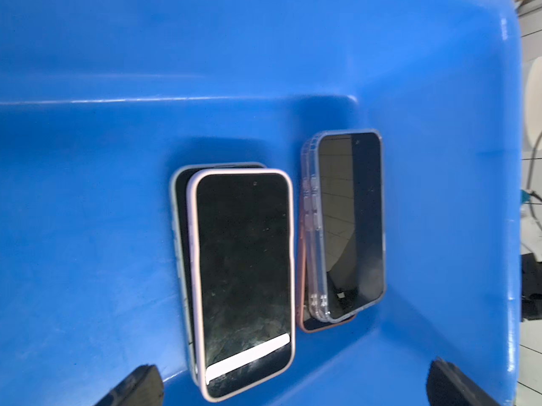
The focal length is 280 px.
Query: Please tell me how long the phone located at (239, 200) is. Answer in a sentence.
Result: I'd put the phone located at (239, 200) at 148 mm.
